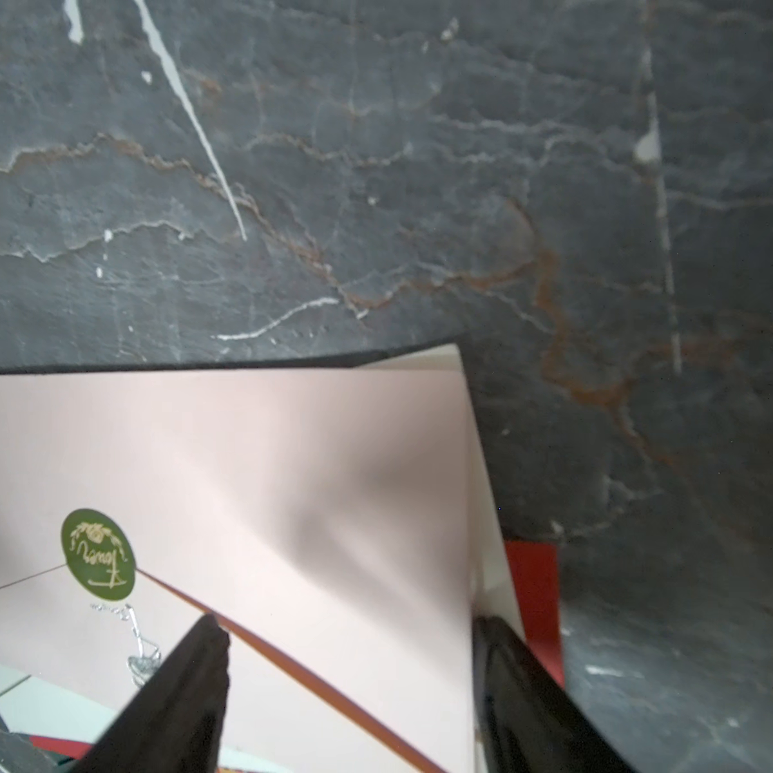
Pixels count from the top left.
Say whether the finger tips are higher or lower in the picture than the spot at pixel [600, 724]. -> Higher.
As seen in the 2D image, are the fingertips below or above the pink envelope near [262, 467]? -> Below.
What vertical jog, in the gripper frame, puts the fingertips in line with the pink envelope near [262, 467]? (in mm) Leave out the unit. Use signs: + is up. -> 24
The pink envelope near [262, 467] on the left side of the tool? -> Yes.
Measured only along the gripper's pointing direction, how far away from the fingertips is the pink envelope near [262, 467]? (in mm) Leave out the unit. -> 24
